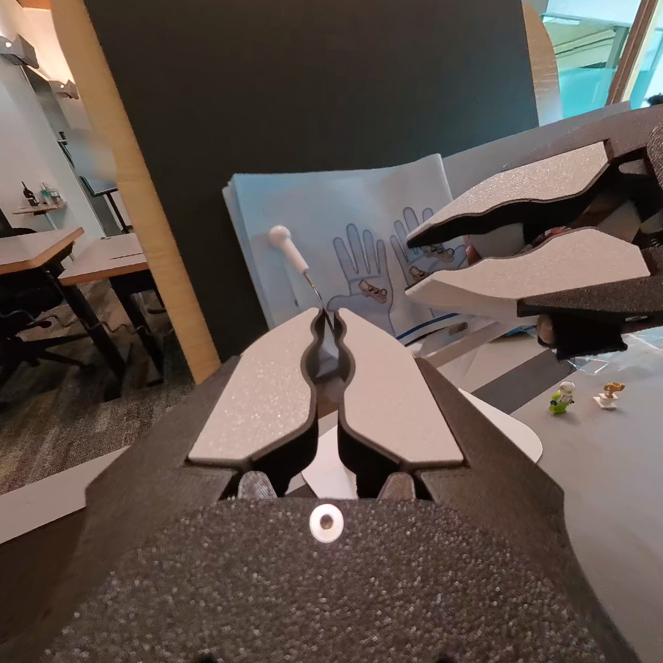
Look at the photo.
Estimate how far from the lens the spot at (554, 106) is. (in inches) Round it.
About 9 inches
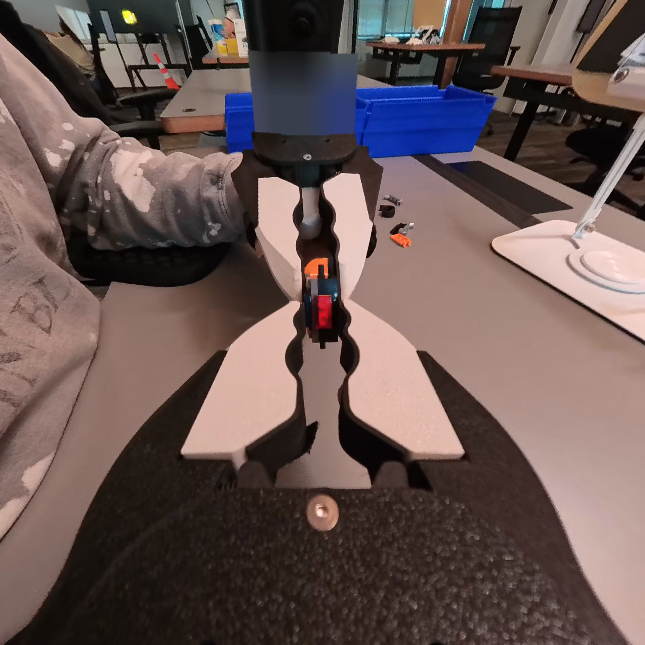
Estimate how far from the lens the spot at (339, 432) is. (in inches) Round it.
About 3 inches
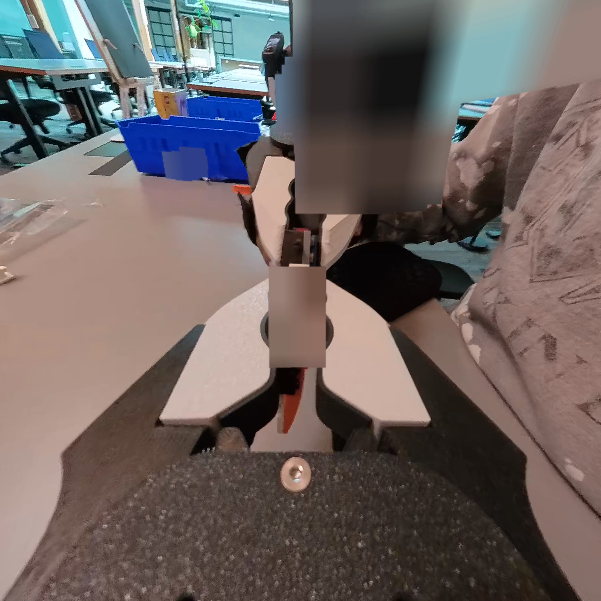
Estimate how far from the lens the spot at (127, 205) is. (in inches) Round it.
About 18 inches
